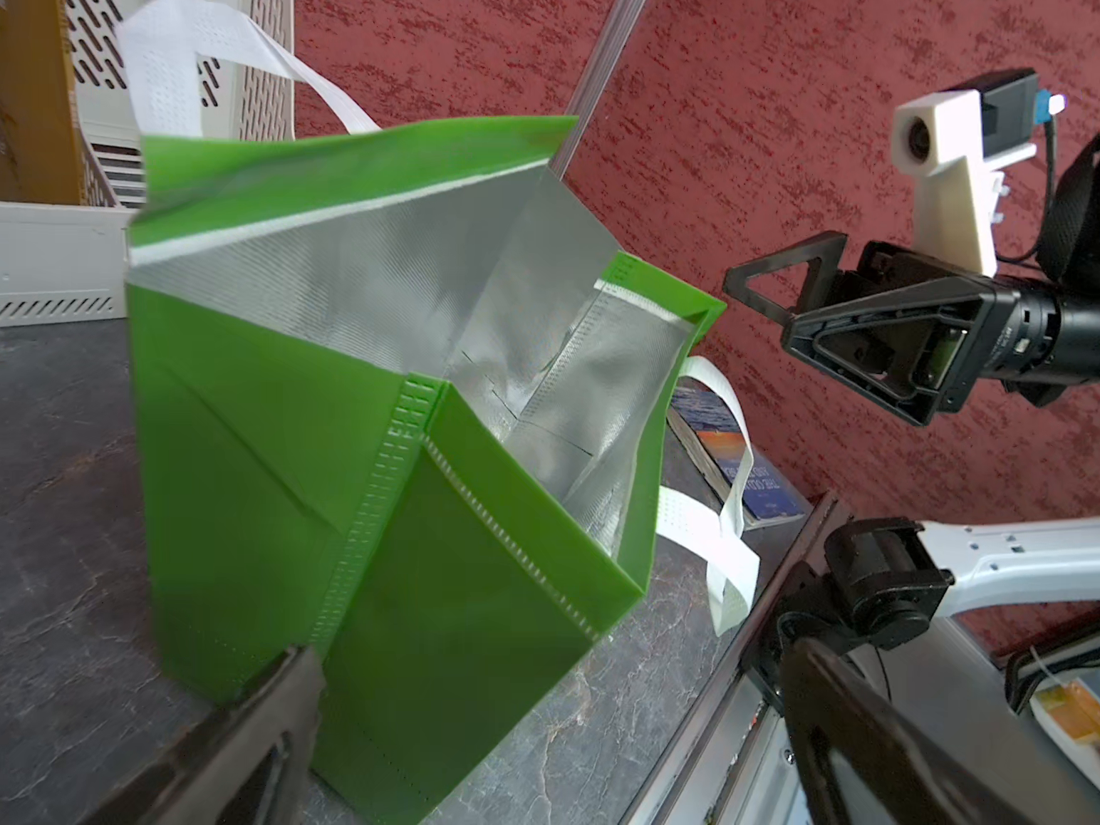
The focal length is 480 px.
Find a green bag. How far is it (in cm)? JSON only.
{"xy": [354, 526], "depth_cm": 15.4}
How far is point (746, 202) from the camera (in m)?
0.752
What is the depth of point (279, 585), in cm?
17.4
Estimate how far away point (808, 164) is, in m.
0.687
